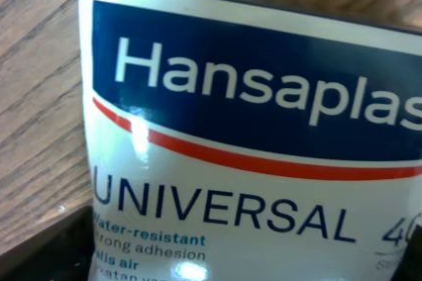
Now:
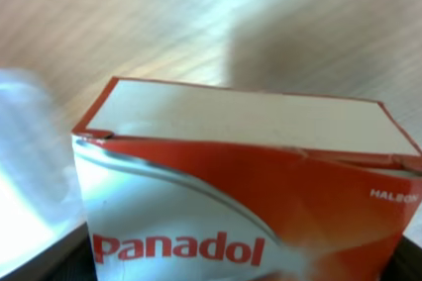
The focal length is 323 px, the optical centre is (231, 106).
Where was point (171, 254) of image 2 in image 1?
moved
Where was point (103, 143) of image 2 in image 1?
moved
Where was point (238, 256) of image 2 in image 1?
moved
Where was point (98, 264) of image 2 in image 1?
on the gripper
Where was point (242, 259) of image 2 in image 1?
moved
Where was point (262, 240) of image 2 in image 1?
moved
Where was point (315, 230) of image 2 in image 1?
moved
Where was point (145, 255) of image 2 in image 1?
moved
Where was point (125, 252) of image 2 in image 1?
moved
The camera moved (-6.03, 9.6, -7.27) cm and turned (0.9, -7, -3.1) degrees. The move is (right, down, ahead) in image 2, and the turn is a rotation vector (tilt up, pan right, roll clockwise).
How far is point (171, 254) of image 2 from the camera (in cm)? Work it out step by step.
In image 1: it moved, so can't triangulate
Estimated depth ~ 6.3 cm
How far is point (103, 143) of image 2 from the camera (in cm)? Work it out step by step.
In image 1: it moved, so can't triangulate
Estimated depth ~ 5.5 cm
